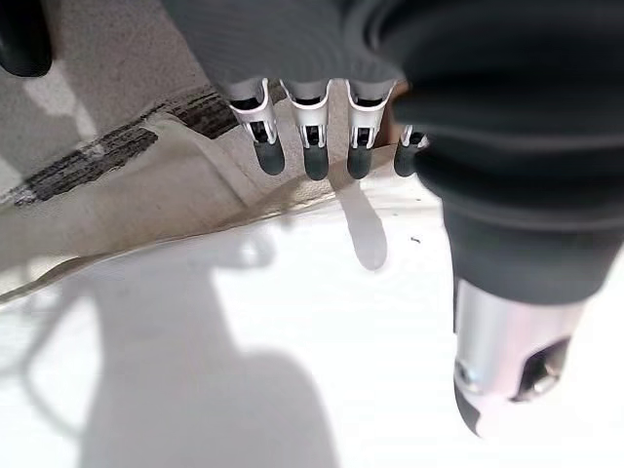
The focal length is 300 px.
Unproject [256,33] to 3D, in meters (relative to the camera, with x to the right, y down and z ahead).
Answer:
(-0.015, -0.053, 0.074)

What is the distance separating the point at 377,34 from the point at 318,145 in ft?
0.382

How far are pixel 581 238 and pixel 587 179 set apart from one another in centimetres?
1.6

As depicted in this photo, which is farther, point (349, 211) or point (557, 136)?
point (349, 211)

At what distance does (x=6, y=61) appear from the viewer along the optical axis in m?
0.454

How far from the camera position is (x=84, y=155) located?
1.770ft

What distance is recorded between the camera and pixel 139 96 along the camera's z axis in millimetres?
538

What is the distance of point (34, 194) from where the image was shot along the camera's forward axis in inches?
21.25

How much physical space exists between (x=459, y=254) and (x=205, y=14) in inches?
3.90

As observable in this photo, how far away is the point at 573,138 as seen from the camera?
2.66 inches

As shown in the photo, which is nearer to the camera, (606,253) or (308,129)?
(606,253)

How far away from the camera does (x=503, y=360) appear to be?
4.43 inches

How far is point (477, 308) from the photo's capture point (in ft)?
0.349

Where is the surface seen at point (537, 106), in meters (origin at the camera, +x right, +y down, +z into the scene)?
(0.048, -0.032, 0.068)

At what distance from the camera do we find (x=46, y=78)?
0.505 metres

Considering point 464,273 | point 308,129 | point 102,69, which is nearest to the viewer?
point 464,273

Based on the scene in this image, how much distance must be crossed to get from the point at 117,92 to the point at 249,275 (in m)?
0.519

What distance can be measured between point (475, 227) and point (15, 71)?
0.696 m

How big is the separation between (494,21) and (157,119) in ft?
1.968

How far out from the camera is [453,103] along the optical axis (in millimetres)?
61

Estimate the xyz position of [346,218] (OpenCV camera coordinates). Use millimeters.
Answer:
(21, -24, 229)

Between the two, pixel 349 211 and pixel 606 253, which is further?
pixel 349 211

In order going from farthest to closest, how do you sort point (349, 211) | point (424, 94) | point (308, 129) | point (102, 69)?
point (102, 69)
point (349, 211)
point (308, 129)
point (424, 94)
